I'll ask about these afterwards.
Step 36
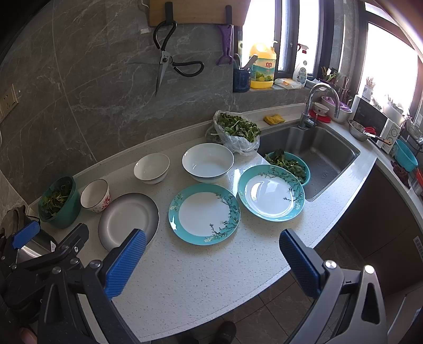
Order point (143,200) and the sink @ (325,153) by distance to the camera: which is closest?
point (143,200)
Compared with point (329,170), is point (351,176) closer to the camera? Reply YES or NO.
YES
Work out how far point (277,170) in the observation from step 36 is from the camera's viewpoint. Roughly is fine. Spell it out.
five hundred nineteen millimetres
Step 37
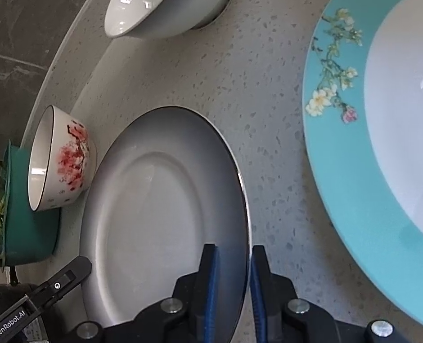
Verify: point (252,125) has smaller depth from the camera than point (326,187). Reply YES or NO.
NO
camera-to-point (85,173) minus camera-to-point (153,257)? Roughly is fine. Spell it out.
sixty-eight millimetres
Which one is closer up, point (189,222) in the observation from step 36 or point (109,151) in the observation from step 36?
point (189,222) in the observation from step 36
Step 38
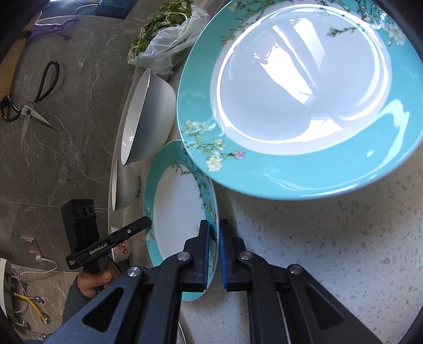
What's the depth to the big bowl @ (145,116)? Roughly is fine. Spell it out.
one hundred seventy millimetres
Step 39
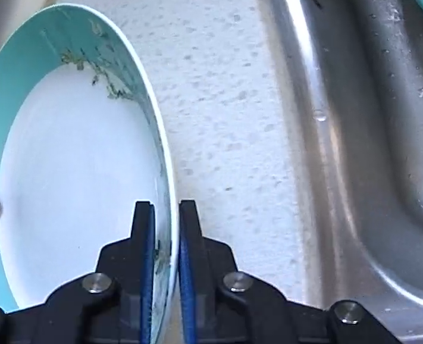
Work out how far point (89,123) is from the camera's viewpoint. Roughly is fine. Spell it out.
one hundred seventy-one millimetres
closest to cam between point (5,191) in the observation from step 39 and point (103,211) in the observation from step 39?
point (103,211) in the observation from step 39
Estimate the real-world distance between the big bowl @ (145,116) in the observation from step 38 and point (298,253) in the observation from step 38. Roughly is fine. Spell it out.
two hundred one millimetres
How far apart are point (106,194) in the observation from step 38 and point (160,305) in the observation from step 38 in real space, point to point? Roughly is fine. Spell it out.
five hundred fifty-nine millimetres
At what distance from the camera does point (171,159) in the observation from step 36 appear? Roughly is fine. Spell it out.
five hundred ninety-six millimetres
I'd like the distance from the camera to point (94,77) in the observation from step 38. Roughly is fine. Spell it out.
two hundred sixty-six millimetres
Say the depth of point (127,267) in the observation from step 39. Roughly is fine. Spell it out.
eighty-eight millimetres
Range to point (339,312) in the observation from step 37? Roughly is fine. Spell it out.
one hundred six millimetres
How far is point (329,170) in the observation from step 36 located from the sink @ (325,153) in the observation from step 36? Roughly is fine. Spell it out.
one hundred thirty-seven millimetres
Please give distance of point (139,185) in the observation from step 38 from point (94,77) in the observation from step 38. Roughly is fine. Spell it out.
three hundred sixteen millimetres
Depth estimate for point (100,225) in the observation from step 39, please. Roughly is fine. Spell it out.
one hundred sixty-seven millimetres
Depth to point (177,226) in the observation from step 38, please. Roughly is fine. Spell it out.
one hundred eighty-six millimetres
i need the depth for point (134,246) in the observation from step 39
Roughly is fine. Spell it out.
ninety-five millimetres
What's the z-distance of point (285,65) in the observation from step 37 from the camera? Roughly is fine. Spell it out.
one hundred forty-six millimetres
